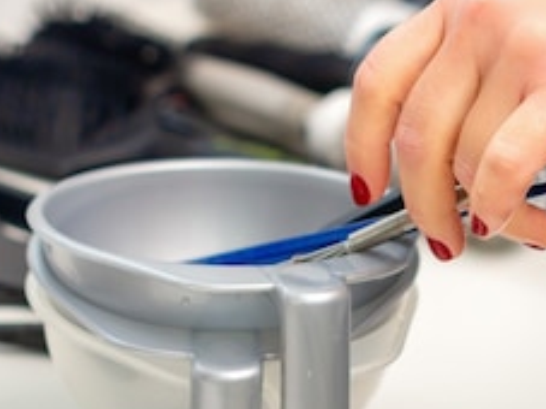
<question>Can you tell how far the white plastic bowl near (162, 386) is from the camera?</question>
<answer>The depth is 98.2cm.</answer>
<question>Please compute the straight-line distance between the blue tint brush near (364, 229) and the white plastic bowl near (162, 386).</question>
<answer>Estimated: 9.0cm.</answer>
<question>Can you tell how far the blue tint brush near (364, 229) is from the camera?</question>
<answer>It's about 97.7cm away.</answer>
